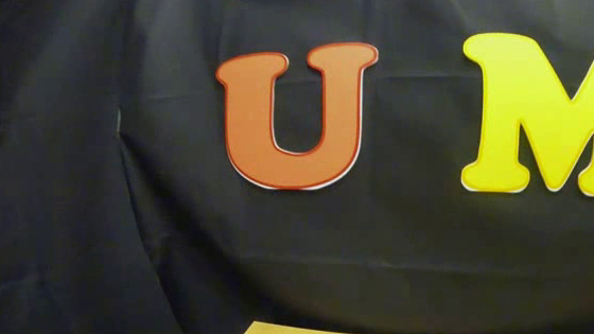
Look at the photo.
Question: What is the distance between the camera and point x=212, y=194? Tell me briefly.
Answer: It's roughly 29.1 inches from the lens.

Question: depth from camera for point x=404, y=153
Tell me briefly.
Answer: 23.6 inches, roughly.

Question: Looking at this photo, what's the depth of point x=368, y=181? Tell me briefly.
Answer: Somewhere near 24.7 inches.

